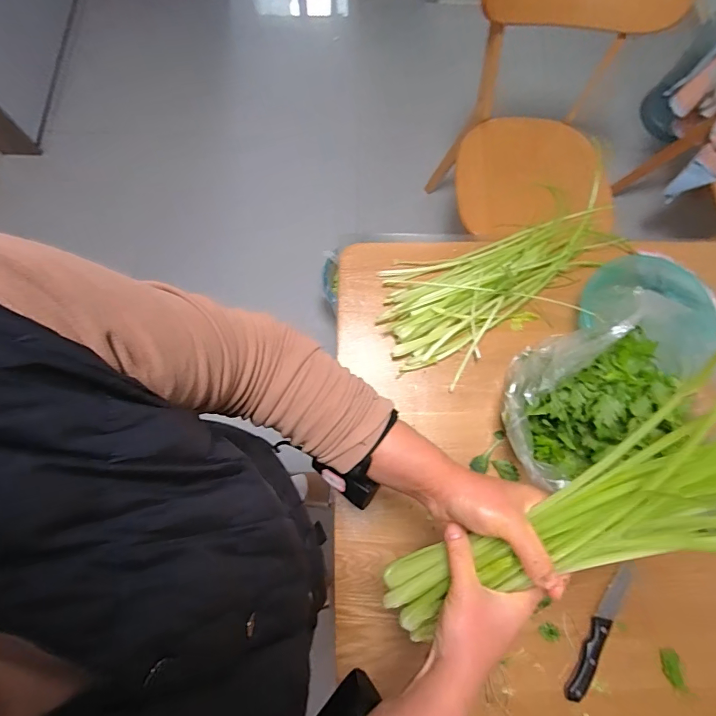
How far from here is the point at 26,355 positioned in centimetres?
16.4

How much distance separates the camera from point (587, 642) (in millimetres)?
562

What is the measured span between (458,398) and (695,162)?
3.616ft

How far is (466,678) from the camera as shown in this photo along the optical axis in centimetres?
31.8

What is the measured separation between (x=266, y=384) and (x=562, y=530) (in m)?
0.265

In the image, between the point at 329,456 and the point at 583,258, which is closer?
the point at 329,456

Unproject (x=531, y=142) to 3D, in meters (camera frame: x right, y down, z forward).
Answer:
(0.501, -0.624, 1.204)

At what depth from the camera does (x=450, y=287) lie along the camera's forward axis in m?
0.662

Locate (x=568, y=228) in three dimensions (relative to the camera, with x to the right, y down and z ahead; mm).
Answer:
(352, -216, 698)

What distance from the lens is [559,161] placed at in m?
1.207

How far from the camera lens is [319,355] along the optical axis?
374 millimetres

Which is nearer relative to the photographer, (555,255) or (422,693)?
(422,693)

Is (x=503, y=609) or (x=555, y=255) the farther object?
(x=555, y=255)

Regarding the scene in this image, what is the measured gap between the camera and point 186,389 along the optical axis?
0.273 meters

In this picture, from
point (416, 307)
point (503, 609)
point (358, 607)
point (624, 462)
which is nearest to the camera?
point (624, 462)

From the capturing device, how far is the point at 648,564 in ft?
1.949

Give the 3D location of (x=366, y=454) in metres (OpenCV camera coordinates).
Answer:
(0.007, 0.085, 0.365)

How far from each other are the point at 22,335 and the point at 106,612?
0.120 metres

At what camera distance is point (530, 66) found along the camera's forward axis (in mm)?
1092

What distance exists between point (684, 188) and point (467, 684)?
4.660ft

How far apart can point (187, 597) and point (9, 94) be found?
1952mm

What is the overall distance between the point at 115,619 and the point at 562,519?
1.002 feet

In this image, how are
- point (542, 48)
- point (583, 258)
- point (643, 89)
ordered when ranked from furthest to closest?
point (643, 89), point (542, 48), point (583, 258)
